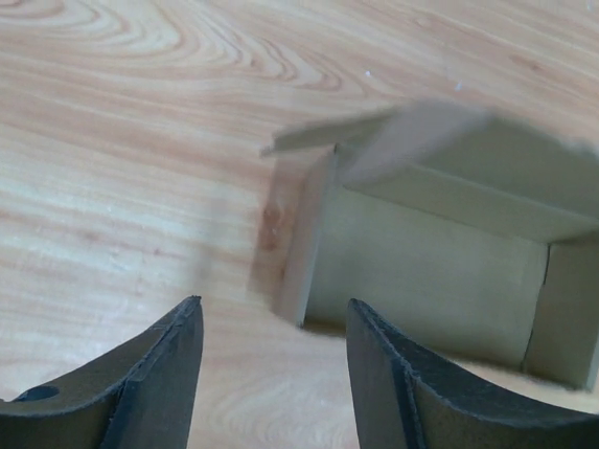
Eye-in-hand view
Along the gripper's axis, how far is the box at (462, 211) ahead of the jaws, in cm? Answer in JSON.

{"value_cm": 11.9}

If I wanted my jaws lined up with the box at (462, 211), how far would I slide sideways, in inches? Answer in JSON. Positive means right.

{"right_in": 4.6}

